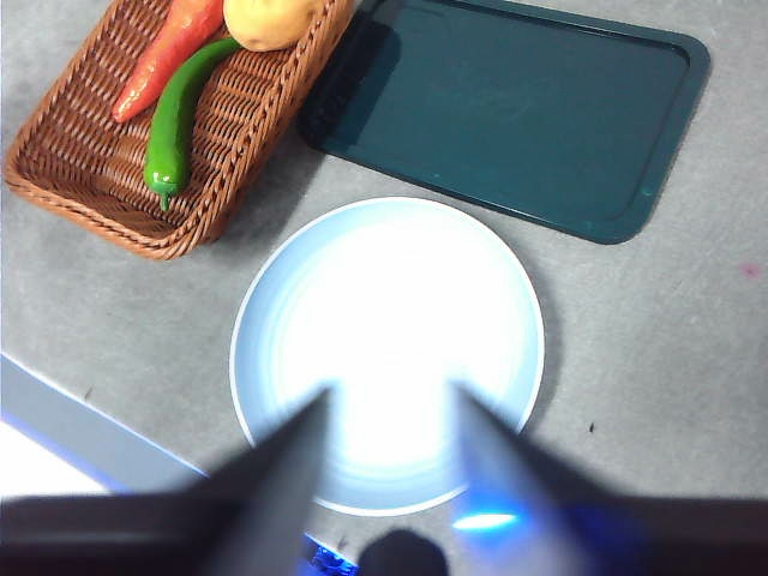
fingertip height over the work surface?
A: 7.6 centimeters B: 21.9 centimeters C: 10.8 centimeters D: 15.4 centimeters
B
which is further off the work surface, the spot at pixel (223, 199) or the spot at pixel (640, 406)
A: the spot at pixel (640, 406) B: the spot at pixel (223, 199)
B
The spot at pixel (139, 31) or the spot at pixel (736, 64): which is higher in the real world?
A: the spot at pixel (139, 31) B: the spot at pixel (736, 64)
A
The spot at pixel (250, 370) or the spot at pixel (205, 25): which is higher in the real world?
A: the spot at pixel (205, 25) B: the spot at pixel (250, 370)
A
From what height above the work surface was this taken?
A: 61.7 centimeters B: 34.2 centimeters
B
